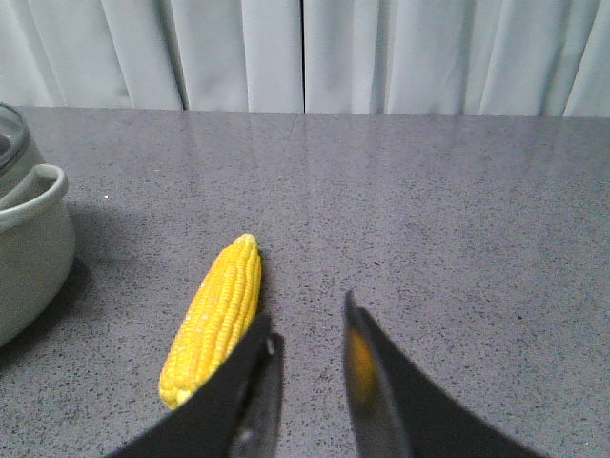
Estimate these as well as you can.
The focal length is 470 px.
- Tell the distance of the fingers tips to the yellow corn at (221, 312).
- That's about 23.0 cm.
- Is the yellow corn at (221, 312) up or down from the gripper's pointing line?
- It's down in the gripper's frame.
